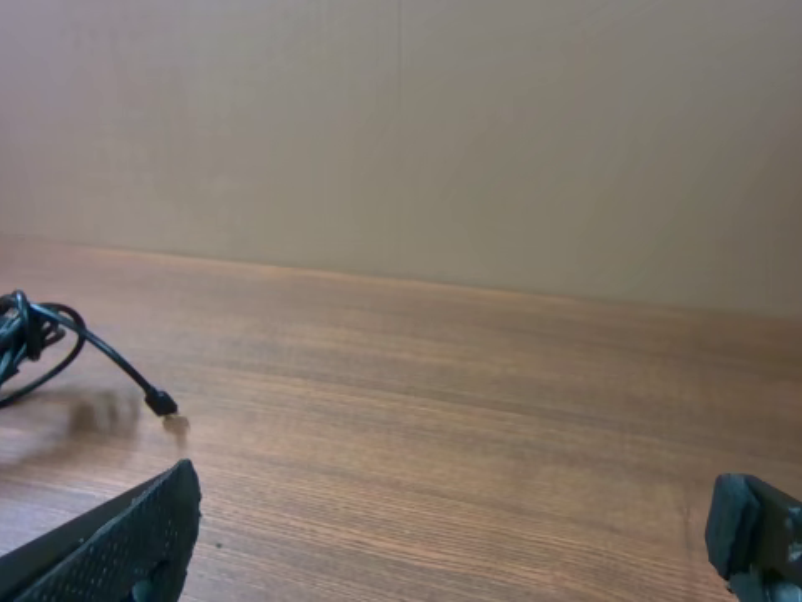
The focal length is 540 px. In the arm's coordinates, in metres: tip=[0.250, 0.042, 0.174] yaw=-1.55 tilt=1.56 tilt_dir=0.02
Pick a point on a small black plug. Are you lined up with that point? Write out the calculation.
Small black plug: at (157, 400)
Spot straight below the gripper: below the picture
Error right in the picture ≈ -0.227 m
Error up in the picture ≈ 0.260 m
Picture right, in the arm's axes = (cos(yaw), sin(yaw)) = (cos(-1.55), sin(-1.55)) = (0.021, -1.000)
Picture up, in the arm's axes = (-sin(yaw), cos(yaw)) = (1.000, 0.021)
Move = error right × picture right + error up × picture up = -0.227 × (0.021, -1.000) + 0.260 × (1.000, 0.021) = (0.255, 0.232) m
Goal = tip + move = (0.250, 0.042) + (0.255, 0.232) = (0.505, 0.274) m
Length of the move = √(0.255² + 0.232²) = 0.345 m
Lined up (within 0.02 m)? 0.345 ≥ 0.02, so no
